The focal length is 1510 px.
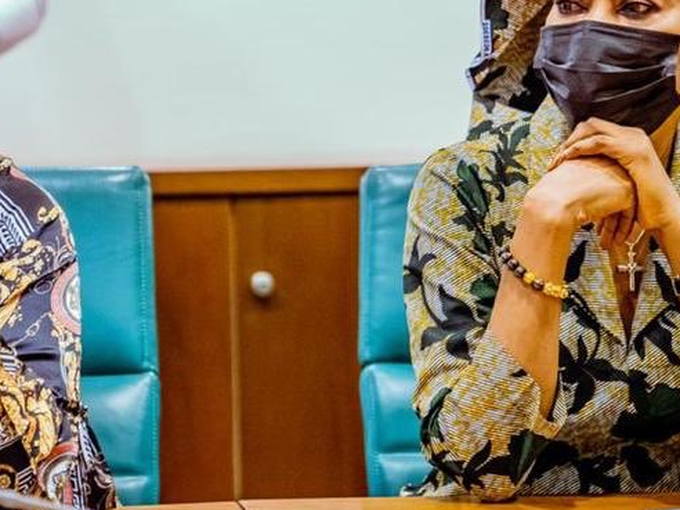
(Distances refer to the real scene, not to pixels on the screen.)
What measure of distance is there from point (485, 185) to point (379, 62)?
1.23 m

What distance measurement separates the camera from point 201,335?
2468 mm

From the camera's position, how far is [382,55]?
3128mm

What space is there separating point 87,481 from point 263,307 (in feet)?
2.95

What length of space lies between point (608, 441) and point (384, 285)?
418mm

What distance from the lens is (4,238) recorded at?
5.88 ft

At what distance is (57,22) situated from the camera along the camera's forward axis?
120 inches

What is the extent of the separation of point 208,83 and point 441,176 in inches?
48.7

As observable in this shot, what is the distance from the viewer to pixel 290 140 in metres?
3.09

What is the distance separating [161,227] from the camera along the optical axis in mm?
2470

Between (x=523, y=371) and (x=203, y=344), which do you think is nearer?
(x=523, y=371)

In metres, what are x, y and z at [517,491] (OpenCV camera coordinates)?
(0.20, 0.27, 1.75)

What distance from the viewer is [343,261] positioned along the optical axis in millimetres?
2545

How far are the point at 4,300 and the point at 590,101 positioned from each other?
749mm

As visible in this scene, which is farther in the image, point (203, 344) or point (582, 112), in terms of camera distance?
point (203, 344)

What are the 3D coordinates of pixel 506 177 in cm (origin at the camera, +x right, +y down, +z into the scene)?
(21, -10, 196)

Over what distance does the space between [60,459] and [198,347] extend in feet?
2.87

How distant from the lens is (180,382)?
246cm

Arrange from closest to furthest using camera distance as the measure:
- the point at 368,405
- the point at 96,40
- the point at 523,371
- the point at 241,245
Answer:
the point at 523,371
the point at 368,405
the point at 241,245
the point at 96,40

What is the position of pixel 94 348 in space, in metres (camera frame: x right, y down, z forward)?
(-0.33, 0.13, 2.02)

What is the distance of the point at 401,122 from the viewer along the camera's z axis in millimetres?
3125

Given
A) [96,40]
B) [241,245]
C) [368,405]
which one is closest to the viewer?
[368,405]

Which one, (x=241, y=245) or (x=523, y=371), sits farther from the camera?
(x=241, y=245)
